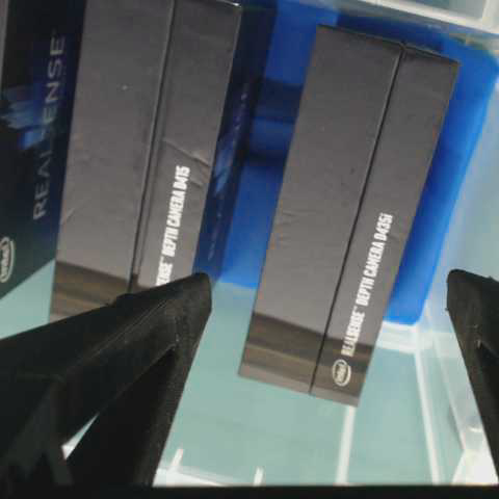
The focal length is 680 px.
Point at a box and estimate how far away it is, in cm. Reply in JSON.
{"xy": [338, 124], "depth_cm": 24.2}
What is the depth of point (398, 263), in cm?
25.8
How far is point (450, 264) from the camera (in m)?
0.333
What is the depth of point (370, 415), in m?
0.297
